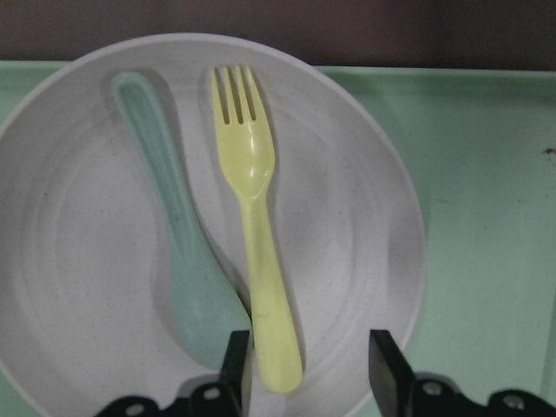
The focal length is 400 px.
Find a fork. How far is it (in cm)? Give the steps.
Location: (241, 129)
Endpoints: (235, 76), (280, 392)
Size in pixels = sqrt((280 - 235)^2 + (392 - 76)^2) = 319 px
Physical size: about 15.5 cm
Distance = focal length * physical size / size in pixels = 400 * 15.5 / 319 = 19.4 cm
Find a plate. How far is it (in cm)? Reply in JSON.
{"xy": [88, 329], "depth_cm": 19.8}
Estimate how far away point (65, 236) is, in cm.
18.8
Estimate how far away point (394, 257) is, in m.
0.190
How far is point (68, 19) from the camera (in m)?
0.175
